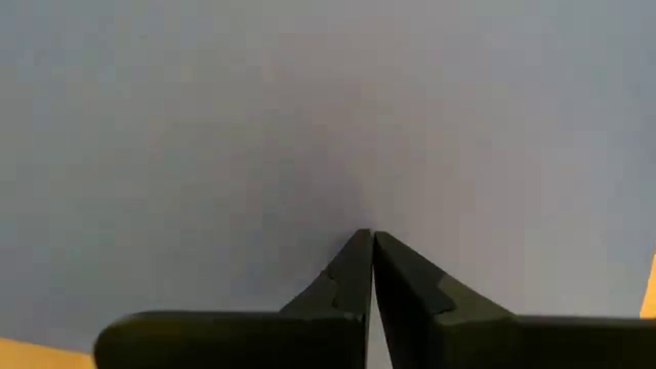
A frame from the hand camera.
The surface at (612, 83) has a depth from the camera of 14.0 centimetres.
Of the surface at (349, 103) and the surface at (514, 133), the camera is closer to the surface at (349, 103).
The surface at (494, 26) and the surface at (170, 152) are 11.8 centimetres apart.
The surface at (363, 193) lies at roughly 10.9 centimetres from the camera.
